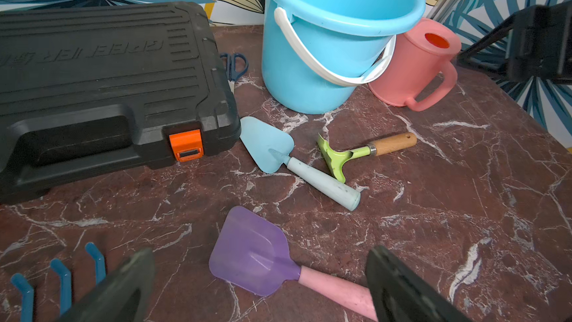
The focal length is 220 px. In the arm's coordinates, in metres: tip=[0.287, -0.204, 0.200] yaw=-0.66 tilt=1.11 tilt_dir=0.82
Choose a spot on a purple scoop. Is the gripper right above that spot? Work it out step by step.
Purple scoop: pixel (250, 260)
Going straight down, the gripper lands at: (233, 284)
Gap right in the picture ≈ 0.020 m
Gap up in the picture ≈ 0.023 m
Picture right, in the arm's axes = (cos(yaw), sin(yaw)) = (cos(-0.66), sin(-0.66)) = (0.790, -0.613)
Picture up, in the arm's axes = (-sin(yaw), cos(yaw)) = (0.613, 0.790)
Move = gap right × picture right + gap up × picture up = 0.020 × (0.790, -0.613) + 0.023 × (0.613, 0.790) = (0.030, 0.006) m
Goal = tip + move = (0.287, -0.204) + (0.030, 0.006) = (0.317, -0.198) m
Length of the move = √(0.030² + 0.006²) = 0.031 m
Lined up (within 0.02 m)? 0.031 ≥ 0.02, so no
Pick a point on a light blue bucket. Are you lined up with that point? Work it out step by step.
Light blue bucket: pixel (343, 1)
Going straight down, the gripper lands at: (233, 284)
Gap right in the picture ≈ 0.158 m
Gap up in the picture ≈ 0.378 m
Picture right, in the arm's axes = (cos(yaw), sin(yaw)) = (cos(-0.66), sin(-0.66)) = (0.790, -0.613)
Picture up, in the arm's axes = (-sin(yaw), cos(yaw)) = (0.613, 0.790)
Move = gap right × picture right + gap up × picture up = 0.158 × (0.790, -0.613) + 0.378 × (0.613, 0.790) = (0.357, 0.202) m
Goal = tip + move = (0.287, -0.204) + (0.357, 0.202) = (0.644, -0.002) m
Length of the move = √(0.357² + 0.202²) = 0.410 m
Lined up (within 0.02 m)? 0.410 ≥ 0.02, so no
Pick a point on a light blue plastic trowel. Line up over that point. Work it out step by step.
Light blue plastic trowel: pixel (268, 142)
Going straight down, the gripper lands at: (233, 284)
Gap right in the picture ≈ 0.045 m
Gap up in the picture ≈ 0.175 m
Picture right, in the arm's axes = (cos(yaw), sin(yaw)) = (cos(-0.66), sin(-0.66)) = (0.790, -0.613)
Picture up, in the arm's axes = (-sin(yaw), cos(yaw)) = (0.613, 0.790)
Move = gap right × picture right + gap up × picture up = 0.045 × (0.790, -0.613) + 0.175 × (0.613, 0.790) = (0.143, 0.111) m
Goal = tip + move = (0.287, -0.204) + (0.143, 0.111) = (0.430, -0.093) m
Length of the move = √(0.143² + 0.111²) = 0.181 m
Lined up before the move (within 0.02 m)? 0.181 ≥ 0.02, so no
